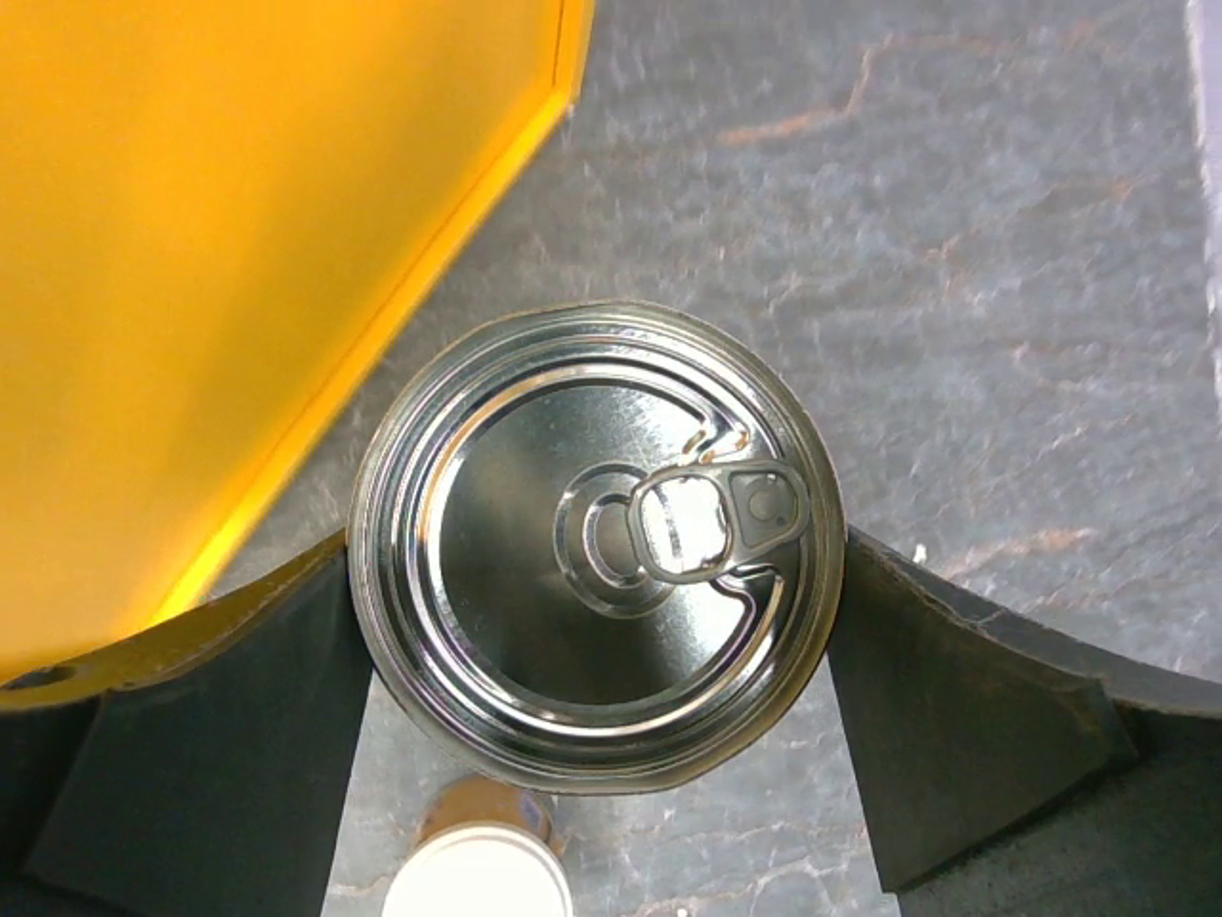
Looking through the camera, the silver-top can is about 132mm away.
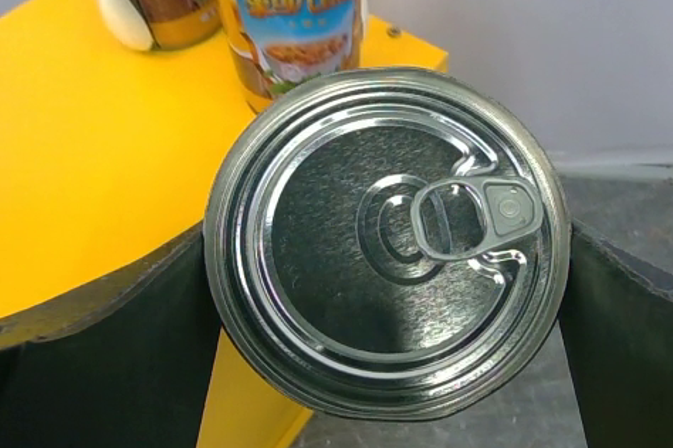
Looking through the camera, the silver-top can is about 128mm away.
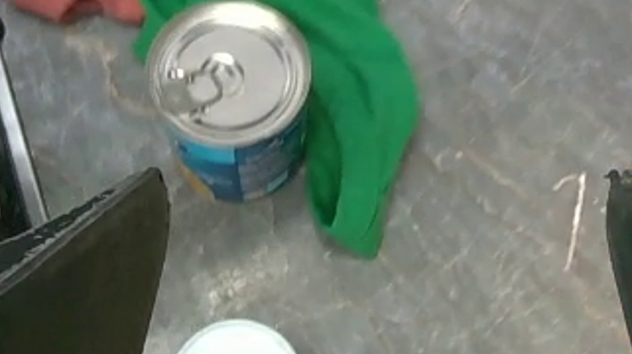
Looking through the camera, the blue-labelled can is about 407mm away.
